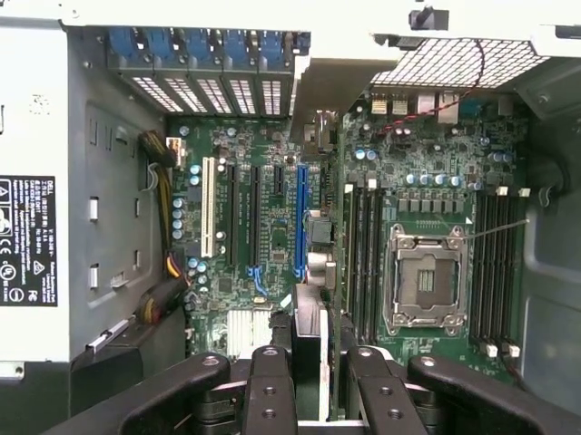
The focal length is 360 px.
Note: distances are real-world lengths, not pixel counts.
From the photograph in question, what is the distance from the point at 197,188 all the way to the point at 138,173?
0.06 meters

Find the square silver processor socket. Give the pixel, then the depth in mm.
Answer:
(427, 276), 324 mm

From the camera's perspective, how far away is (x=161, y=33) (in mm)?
190

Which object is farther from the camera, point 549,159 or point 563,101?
point 549,159

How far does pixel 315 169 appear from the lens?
0.32m

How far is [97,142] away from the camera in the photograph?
0.20 m

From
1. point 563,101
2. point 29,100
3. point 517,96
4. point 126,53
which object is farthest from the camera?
point 517,96

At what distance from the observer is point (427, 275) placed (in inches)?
12.76

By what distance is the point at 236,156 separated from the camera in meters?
0.32

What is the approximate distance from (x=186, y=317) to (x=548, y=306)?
312mm

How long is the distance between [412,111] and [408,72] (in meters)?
0.06

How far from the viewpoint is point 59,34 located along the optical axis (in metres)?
0.17

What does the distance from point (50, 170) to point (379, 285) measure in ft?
0.86

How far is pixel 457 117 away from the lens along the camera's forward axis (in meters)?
0.29

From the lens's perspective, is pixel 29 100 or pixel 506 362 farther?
pixel 506 362

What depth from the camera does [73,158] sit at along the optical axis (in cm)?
17.8

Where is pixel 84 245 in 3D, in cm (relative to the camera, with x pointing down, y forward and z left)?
(1.2, 19.0, 10.9)

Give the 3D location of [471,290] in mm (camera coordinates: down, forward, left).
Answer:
(63, 328, -168)

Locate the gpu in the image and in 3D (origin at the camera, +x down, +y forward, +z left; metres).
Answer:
(309,327), at (0.037, 0.125, -0.007)
